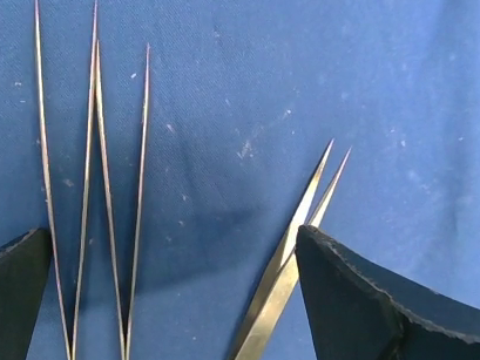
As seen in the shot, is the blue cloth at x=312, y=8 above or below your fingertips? Above.
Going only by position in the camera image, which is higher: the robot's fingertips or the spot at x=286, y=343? The robot's fingertips.
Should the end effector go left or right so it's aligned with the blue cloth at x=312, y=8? Right.
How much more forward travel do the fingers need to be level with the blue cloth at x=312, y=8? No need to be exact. 6 cm.
